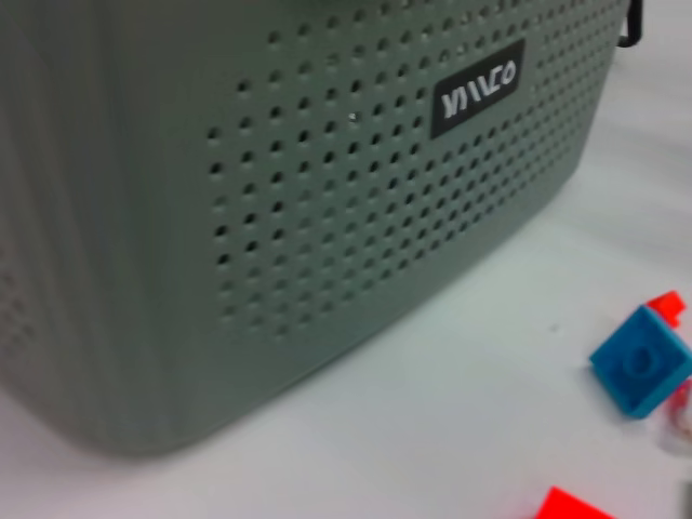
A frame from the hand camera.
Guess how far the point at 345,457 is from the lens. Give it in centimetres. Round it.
~24 centimetres
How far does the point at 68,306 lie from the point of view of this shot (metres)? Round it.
~0.19 metres
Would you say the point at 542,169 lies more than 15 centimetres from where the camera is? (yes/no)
Yes
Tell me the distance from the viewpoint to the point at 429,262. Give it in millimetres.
~283 millimetres
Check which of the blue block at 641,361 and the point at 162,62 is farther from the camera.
The blue block at 641,361
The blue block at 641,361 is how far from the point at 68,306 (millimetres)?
~209 millimetres
